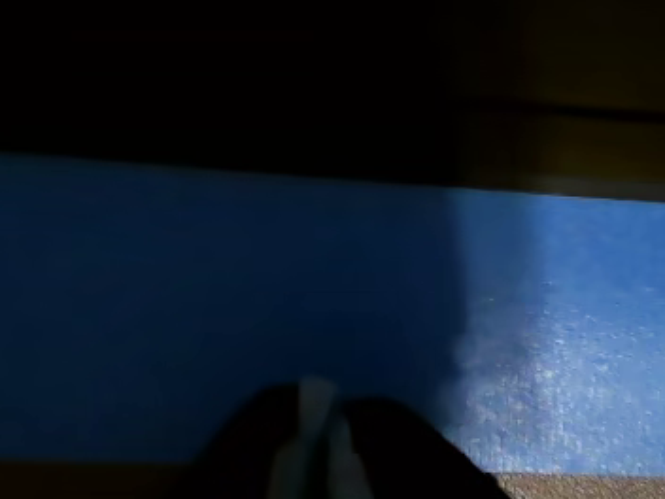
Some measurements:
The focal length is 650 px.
| depth of point [518, 19] | 0.103 m |
| depth of point [563, 488] | 0.109 m |
| depth of point [33, 199] | 0.106 m |
| depth of point [597, 297] | 0.105 m |
| depth of point [556, 133] | 0.104 m |
| depth of point [599, 57] | 0.103 m |
| point [563, 488] → point [599, 57] length | 0.072 m |
| depth reading for point [167, 352] | 0.107 m |
